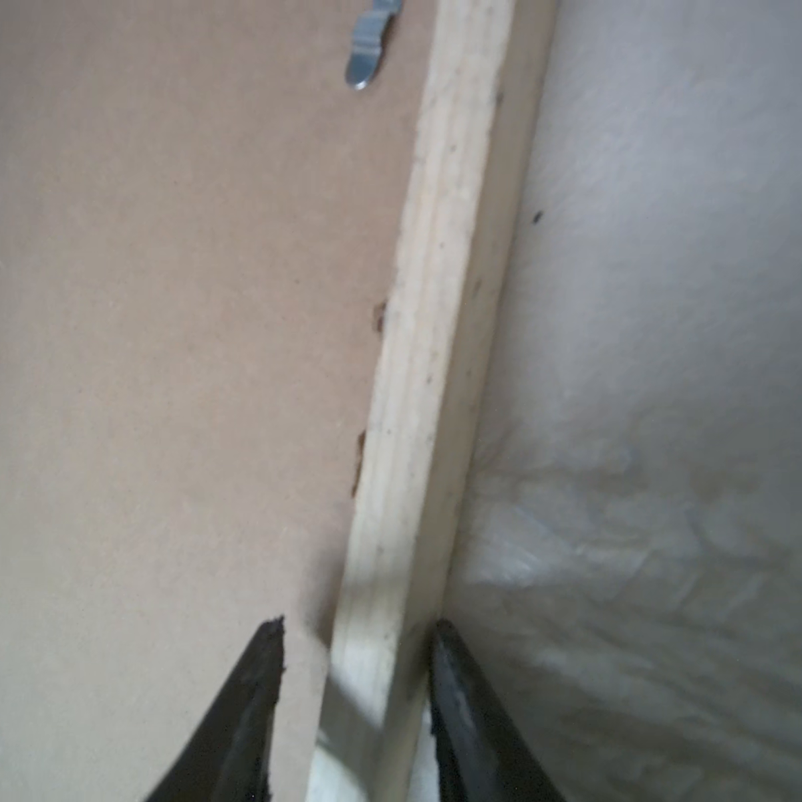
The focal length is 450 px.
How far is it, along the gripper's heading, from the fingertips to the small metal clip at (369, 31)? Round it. around 6 centimeters
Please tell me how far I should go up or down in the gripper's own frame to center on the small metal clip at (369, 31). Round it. up by 11 centimeters
